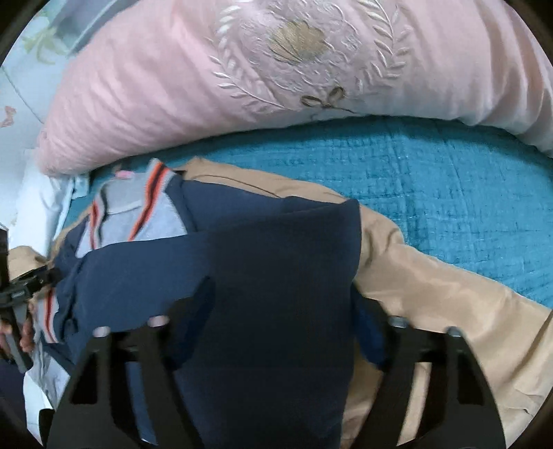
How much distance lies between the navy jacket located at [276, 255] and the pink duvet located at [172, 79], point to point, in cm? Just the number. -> 14.9
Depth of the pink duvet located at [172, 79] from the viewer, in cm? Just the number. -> 12.0
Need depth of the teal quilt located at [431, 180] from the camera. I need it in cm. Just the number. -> 13.5
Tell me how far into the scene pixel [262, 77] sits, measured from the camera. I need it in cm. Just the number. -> 11.5
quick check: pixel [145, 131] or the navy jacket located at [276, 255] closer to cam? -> navy jacket located at [276, 255]
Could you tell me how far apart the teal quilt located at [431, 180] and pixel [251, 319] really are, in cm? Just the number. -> 16.6
